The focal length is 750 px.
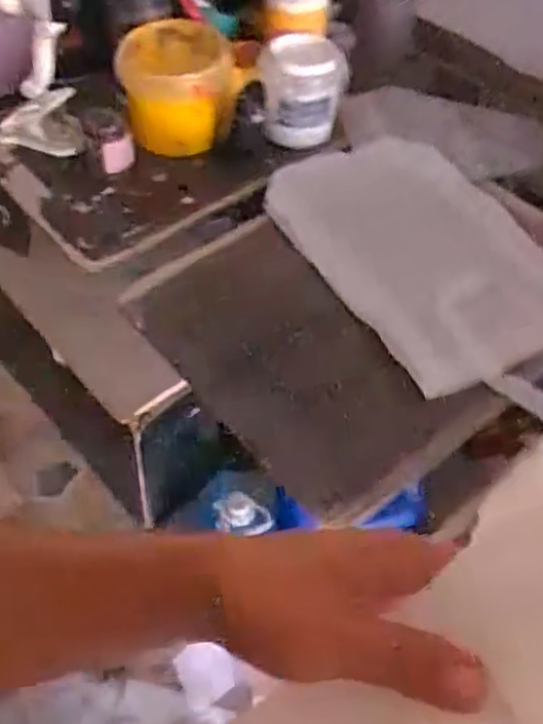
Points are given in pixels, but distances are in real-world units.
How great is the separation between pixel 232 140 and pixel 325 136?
148 millimetres

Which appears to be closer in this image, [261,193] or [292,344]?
[292,344]

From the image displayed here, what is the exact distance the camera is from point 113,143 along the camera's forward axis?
1.031 metres

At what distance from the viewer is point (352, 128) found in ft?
3.683

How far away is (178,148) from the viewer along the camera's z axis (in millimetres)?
1089

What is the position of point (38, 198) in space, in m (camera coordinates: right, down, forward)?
(-0.352, -0.246, 1.094)

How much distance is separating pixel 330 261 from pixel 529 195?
30.8 centimetres

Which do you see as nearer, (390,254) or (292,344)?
(292,344)

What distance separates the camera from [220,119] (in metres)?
1.046

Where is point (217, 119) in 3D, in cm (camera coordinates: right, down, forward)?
(-7.7, -34.5, 104.0)

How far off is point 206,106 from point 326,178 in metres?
0.209

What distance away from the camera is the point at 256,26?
1148mm

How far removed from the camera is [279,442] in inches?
37.57

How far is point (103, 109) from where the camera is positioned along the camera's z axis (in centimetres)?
106.8

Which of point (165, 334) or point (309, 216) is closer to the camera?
point (165, 334)

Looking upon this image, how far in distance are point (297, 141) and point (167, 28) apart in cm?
25.2

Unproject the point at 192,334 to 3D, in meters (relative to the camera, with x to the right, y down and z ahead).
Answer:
(-0.100, -0.035, 0.943)

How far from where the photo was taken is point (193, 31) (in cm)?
106.1

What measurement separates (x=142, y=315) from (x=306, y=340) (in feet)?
0.694

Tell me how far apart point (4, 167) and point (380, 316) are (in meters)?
0.611

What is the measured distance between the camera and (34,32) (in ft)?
3.185
